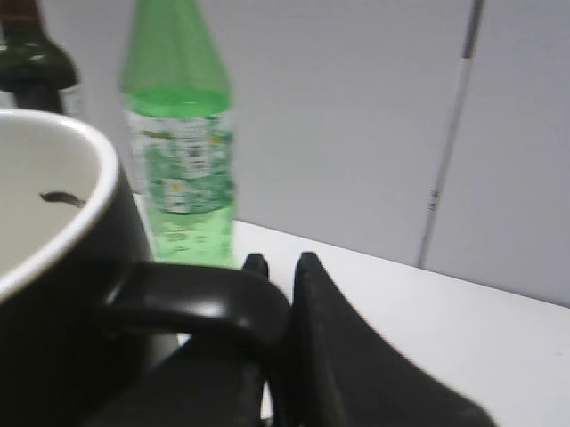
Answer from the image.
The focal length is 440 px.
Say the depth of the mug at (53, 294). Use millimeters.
75 mm
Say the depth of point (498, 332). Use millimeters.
307 mm
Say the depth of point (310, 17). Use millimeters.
311 mm
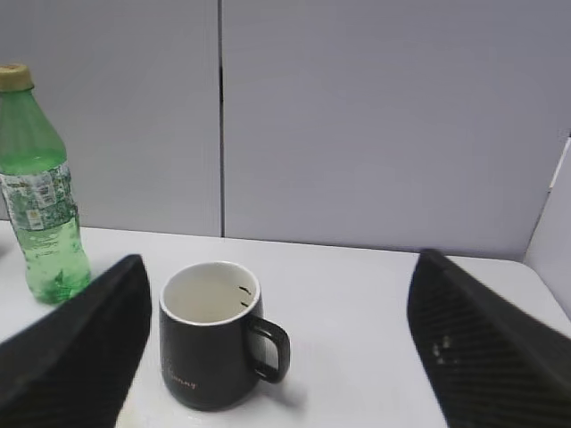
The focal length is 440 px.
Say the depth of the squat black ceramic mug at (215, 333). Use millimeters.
315 mm
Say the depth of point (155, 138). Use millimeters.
507 mm
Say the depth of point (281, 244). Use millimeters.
553 mm
